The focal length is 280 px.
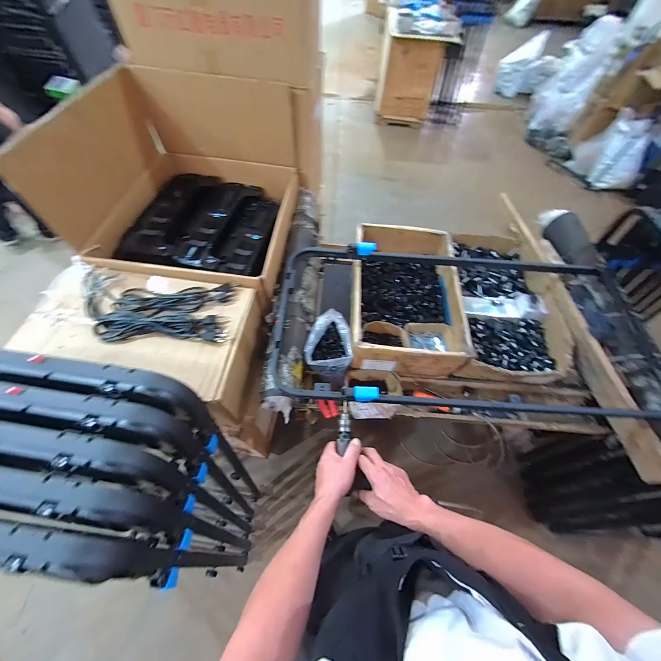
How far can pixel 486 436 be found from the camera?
4.918 feet

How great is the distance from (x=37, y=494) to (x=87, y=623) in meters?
1.29

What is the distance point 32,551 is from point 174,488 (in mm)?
200

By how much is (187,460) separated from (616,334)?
1.20 meters

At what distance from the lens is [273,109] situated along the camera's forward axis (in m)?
0.94

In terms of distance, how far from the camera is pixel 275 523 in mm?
1312

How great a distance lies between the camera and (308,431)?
59.20 inches

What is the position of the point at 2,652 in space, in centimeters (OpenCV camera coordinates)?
(-121.9, 119.7, 104.9)

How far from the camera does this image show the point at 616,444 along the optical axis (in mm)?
844

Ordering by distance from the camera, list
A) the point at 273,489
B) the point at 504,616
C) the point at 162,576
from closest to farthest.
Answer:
the point at 504,616, the point at 162,576, the point at 273,489

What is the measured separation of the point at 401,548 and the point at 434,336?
717mm

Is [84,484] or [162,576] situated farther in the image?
[162,576]

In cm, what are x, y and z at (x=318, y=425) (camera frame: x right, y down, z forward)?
(-6.3, 50.9, 152.0)

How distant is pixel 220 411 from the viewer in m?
0.69

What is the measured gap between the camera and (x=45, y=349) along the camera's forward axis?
69.7 centimetres

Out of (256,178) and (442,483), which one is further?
(442,483)

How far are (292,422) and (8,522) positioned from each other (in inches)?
44.26

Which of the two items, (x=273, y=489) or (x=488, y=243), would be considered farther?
(x=273, y=489)

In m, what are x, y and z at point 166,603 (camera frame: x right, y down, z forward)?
(-0.703, 1.167, 1.208)

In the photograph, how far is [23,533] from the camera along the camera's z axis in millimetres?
405

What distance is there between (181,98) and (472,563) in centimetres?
143.1

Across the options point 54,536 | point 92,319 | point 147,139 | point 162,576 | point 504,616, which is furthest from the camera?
point 147,139

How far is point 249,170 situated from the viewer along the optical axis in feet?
3.66
